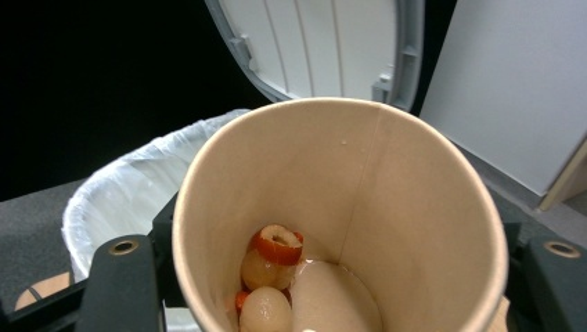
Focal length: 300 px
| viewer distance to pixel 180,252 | 6.2 centimetres. |
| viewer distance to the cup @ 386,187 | 11.0 centimetres. |
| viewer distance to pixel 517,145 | 132.4 centimetres. |
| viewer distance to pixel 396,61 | 17.3 centimetres. |
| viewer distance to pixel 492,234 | 6.6 centimetres. |
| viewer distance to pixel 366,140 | 10.6 centimetres. |
